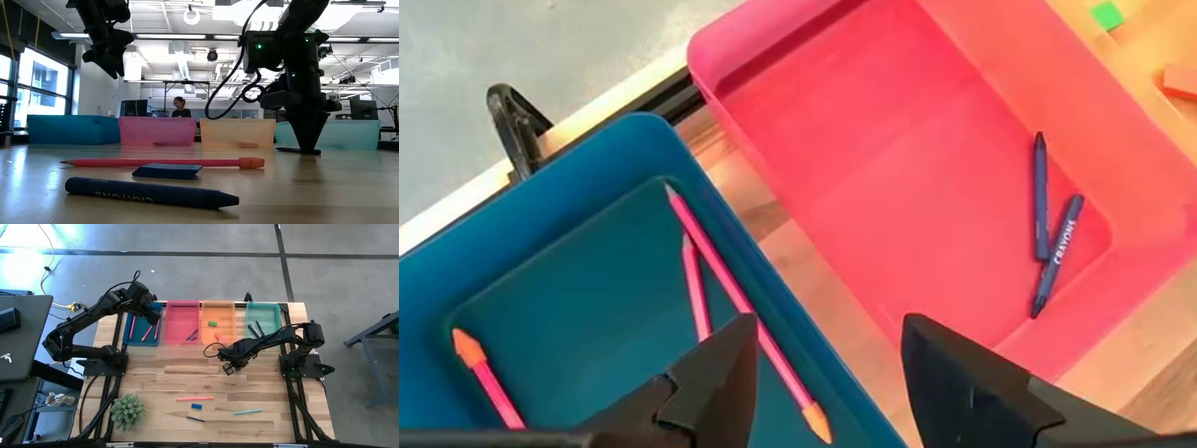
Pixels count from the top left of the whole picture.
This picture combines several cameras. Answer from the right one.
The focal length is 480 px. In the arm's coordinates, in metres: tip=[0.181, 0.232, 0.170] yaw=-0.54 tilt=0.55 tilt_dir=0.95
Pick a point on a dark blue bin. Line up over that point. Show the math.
Dark blue bin: at (544, 302)
Spot straight below the gripper: (800, 345)
Offset right in the picture: about -0.154 m
Offset up in the picture: about 0.025 m
Picture right, in the arm's axes = (cos(yaw), sin(yaw)) = (cos(-0.54), sin(-0.54)) = (0.858, -0.514)
Picture up, in the arm's axes = (-sin(yaw), cos(yaw)) = (0.514, 0.858)
Move = offset right * picture right + offset up * picture up = -0.154 * (0.858, -0.514) + 0.025 * (0.514, 0.858) = (-0.119, 0.101) m
New position = tip + move = (0.181, 0.232) + (-0.119, 0.101) = (0.062, 0.333) m
Distance to move = sqrt((-0.119)^2 + 0.101^2) = 0.156 m
Lined up before the move (within 0.02 m)? 0.156 >= 0.02, so no
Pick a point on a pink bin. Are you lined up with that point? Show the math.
Pink bin: at (937, 179)
Spot straight below the gripper: (800, 345)
Offset right in the picture: about 0.092 m
Offset up in the picture: about 0.107 m
Picture right, in the arm's axes = (cos(yaw), sin(yaw)) = (cos(-0.54), sin(-0.54)) = (0.858, -0.514)
Picture up, in the arm's axes = (-sin(yaw), cos(yaw)) = (0.514, 0.858)
Move = offset right * picture right + offset up * picture up = 0.092 * (0.858, -0.514) + 0.107 * (0.514, 0.858) = (0.134, 0.045) m
New position = tip + move = (0.181, 0.232) + (0.134, 0.045) = (0.315, 0.277) m
Distance to move = sqrt(0.134^2 + 0.045^2) = 0.141 m
Lined up (within 0.02 m)? 0.141 >= 0.02, so no
